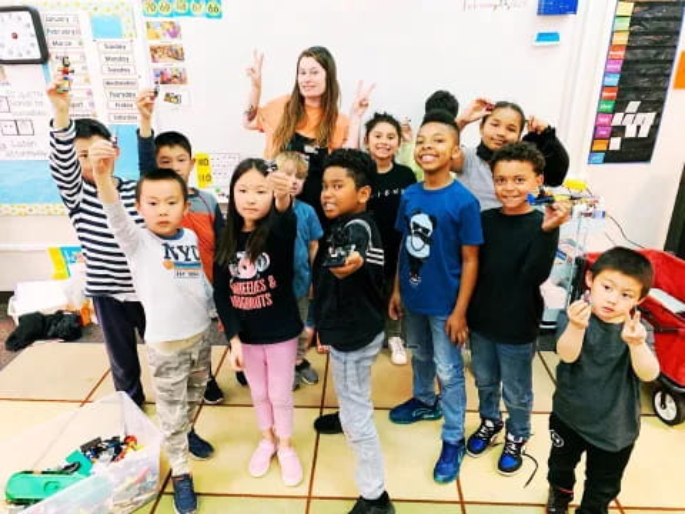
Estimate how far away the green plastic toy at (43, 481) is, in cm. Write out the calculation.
Opposite edges: (4, 496), (92, 463)
Physical size ≈ 28.3 cm
Size in the image = √((92 - 4)² + (496 - 463)²) = 94 px
Focal length ≈ 510 px
Distance from the camera = focal length × physical size / size in the image = 510 × 28.3 / 94 = 153.5 cm
